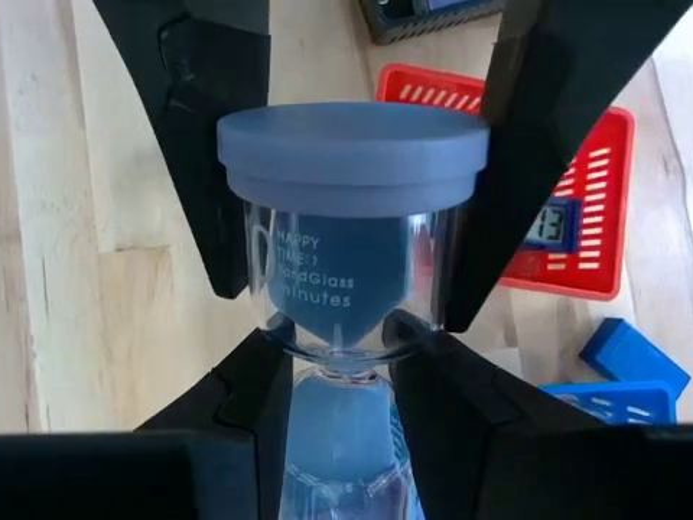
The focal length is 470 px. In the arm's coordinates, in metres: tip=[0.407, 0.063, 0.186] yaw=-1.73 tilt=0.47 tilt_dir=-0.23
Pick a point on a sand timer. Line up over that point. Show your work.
Sand timer: pixel (348, 275)
Going straight down, the gripper lands at: (348, 336)
Error right in the image ≈ -0.005 m
Error up in the image ≈ 0.011 m
Image right, in the arm's axes = (cos(yaw), sin(yaw)) = (cos(-1.73), sin(-1.73)) = (-0.159, -0.987)
Image up, in the arm's axes = (-sin(yaw), cos(yaw)) = (0.987, -0.159)
Move = error right · image right + error up · image up = -0.005 · (-0.159, -0.987) + 0.011 · (0.987, -0.159) = (0.012, 0.003) m
Goal = tip + move = (0.407, 0.063) + (0.012, 0.003) = (0.419, 0.066) m
Length of the move = √(0.012² + 0.003²) = 0.012 m
Lined up to begin with (within 0.02 m)? 0.012 < 0.02, so yes
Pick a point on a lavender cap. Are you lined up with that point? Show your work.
Lavender cap: pixel (348, 152)
Going straight down, the gripper lands at: (348, 336)
Error right in the image ≈ -0.007 m
Error up in the image ≈ 0.026 m
Image right, in the arm's axes = (cos(yaw), sin(yaw)) = (cos(-1.73), sin(-1.73)) = (-0.159, -0.987)
Image up, in the arm's axes = (-sin(yaw), cos(yaw)) = (0.987, -0.159)
Move = error right · image right + error up · image up = -0.007 · (-0.159, -0.987) + 0.026 · (0.987, -0.159) = (0.027, 0.003) m
Goal = tip + move = (0.407, 0.063) + (0.027, 0.003) = (0.434, 0.066) m
Length of the move = √(0.027² + 0.003²) = 0.027 m
Lined up (within 0.02 m)? 0.027 ≥ 0.02, so no
